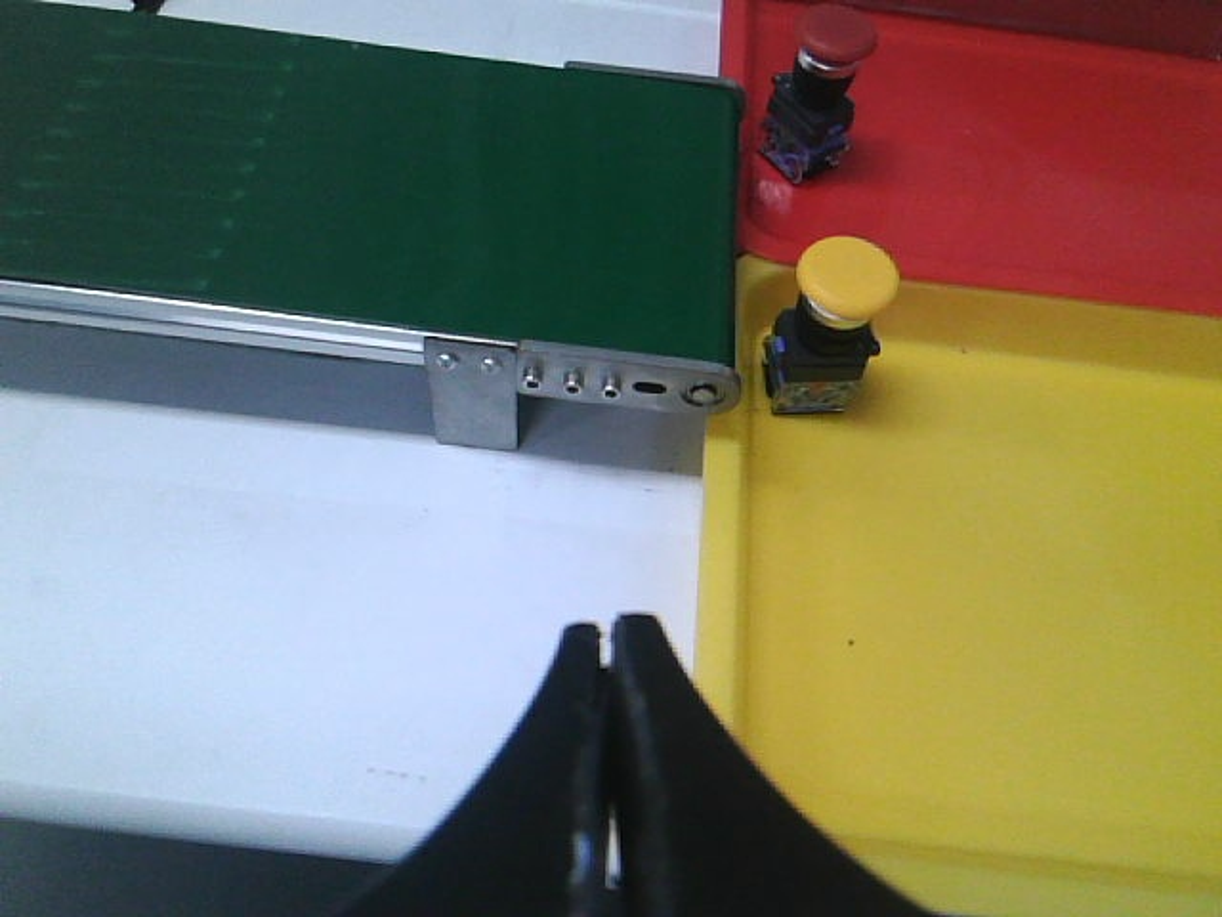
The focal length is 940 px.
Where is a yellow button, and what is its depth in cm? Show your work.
Position in the image: (846, 281)
Opposite edges: (812, 245), (878, 312)
Apparent size = √((878 - 812)² + (312 - 245)²) = 94 px
Physical size ≈ 3.6 cm
Distance from the camera = focal length × physical size / apparent size = 940 × 3.6 / 94 = 36.0 cm
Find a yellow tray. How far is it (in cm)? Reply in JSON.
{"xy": [957, 612], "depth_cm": 35.9}
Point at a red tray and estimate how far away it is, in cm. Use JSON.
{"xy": [1032, 170], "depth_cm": 49.5}
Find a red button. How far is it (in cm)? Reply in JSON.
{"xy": [835, 37], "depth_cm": 42.4}
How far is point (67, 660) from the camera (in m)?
0.33
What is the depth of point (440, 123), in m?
0.38
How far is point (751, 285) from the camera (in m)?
0.41
